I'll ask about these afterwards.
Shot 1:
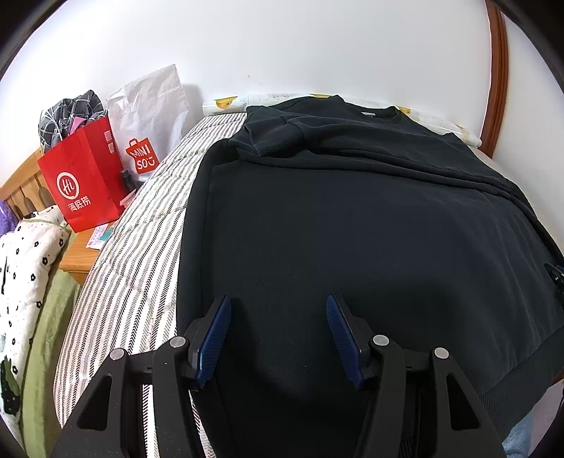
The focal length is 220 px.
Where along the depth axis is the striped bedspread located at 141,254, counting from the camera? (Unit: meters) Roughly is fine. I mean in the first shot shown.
0.15 meters
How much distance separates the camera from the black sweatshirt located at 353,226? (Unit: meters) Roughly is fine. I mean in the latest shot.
0.16 meters
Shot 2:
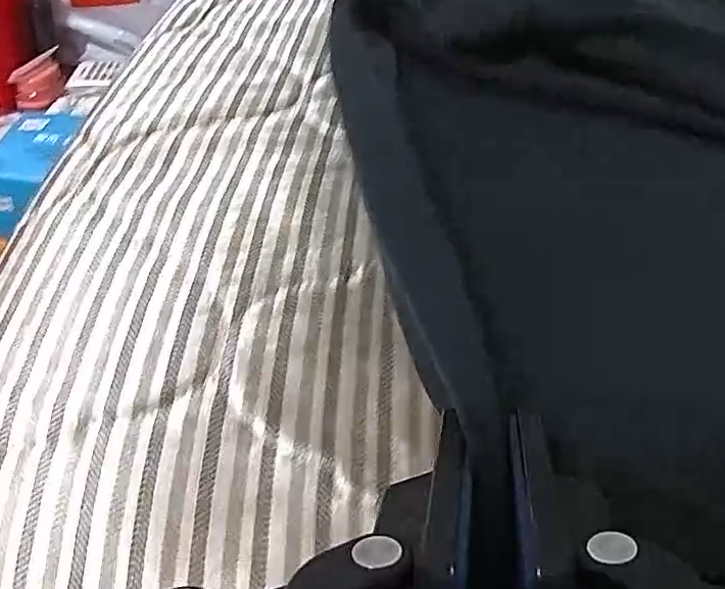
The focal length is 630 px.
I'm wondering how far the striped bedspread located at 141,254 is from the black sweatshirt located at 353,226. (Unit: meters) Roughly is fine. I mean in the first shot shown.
0.17 meters
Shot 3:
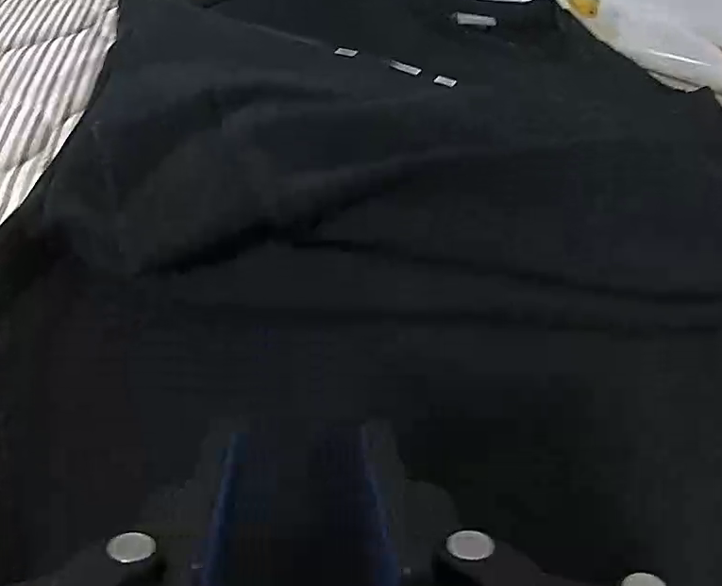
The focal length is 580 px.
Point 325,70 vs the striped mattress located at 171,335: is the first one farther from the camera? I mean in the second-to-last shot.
yes
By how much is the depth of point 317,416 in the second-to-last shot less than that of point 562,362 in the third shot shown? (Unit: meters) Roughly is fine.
0.07 meters
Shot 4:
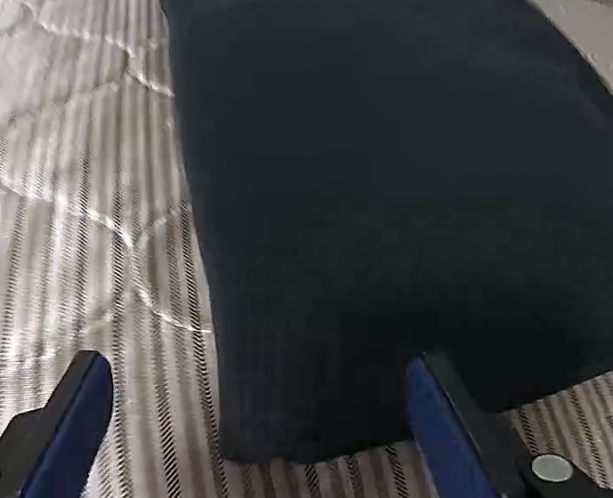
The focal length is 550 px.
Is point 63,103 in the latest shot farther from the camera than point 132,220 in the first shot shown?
yes
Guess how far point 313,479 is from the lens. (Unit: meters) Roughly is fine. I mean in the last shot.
0.18 meters
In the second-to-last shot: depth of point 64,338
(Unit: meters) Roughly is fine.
0.19 meters
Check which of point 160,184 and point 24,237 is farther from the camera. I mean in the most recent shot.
point 160,184
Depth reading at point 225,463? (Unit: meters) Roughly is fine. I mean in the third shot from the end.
0.16 meters
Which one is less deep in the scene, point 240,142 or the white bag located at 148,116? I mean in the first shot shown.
point 240,142
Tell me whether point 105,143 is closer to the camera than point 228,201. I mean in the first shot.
no
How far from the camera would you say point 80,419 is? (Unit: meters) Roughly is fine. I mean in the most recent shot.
0.09 meters
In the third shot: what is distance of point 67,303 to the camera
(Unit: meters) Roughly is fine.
0.20 meters
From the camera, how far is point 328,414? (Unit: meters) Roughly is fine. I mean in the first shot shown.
0.08 meters
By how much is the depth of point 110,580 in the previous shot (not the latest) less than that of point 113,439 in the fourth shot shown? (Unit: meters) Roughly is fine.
0.11 meters
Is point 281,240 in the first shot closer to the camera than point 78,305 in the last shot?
yes
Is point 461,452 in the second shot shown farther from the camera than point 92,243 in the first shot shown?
no
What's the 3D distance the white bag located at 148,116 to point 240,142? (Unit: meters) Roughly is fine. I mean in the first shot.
0.34 meters
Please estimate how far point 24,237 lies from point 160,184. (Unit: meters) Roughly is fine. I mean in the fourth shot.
0.07 meters
